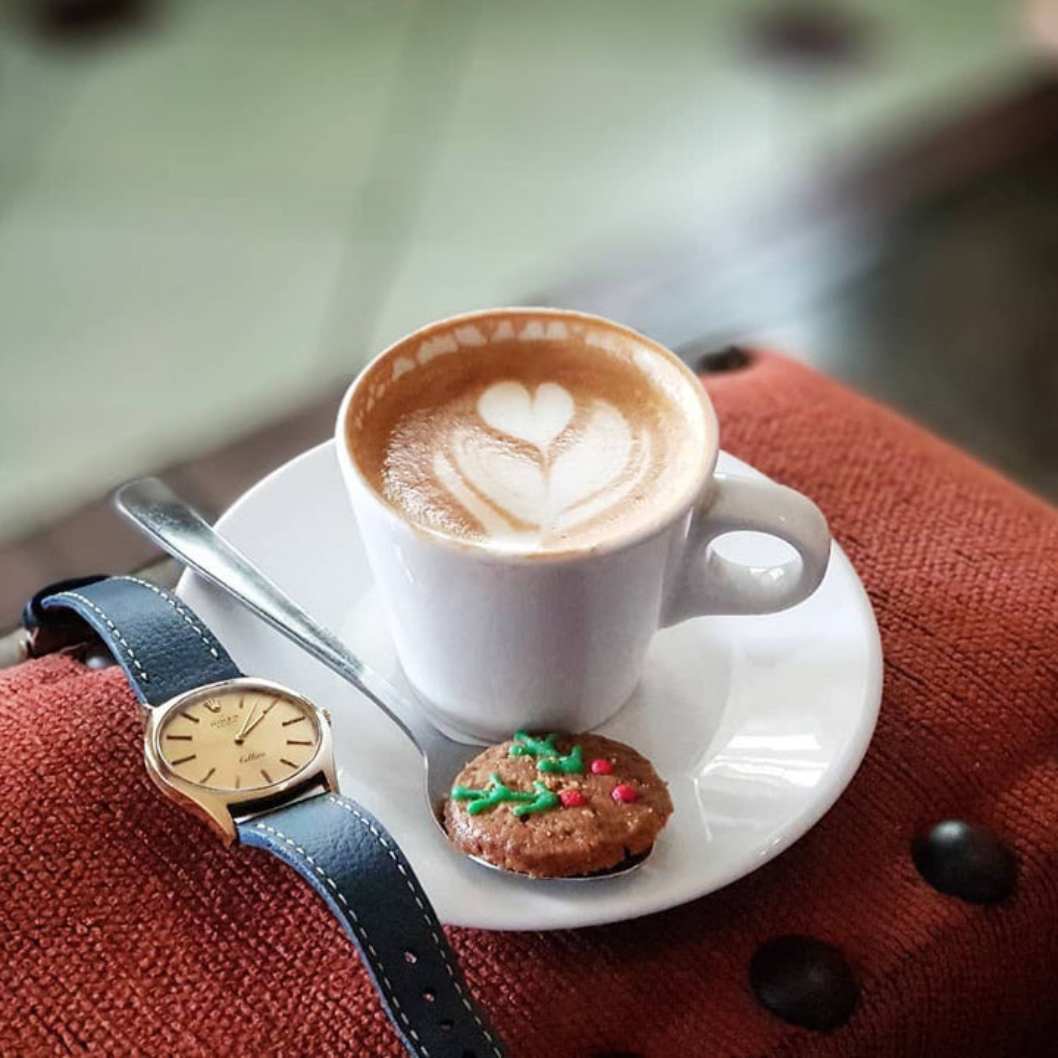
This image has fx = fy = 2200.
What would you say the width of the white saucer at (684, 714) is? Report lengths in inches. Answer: 4.9
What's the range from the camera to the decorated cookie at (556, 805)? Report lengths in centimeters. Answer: 36.7
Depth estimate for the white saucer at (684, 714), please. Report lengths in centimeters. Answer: 39.8
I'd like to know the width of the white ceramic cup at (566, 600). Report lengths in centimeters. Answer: 7.9
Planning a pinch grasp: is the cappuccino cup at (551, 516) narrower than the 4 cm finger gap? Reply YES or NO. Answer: NO
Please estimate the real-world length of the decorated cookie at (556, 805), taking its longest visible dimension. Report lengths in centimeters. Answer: 3.7
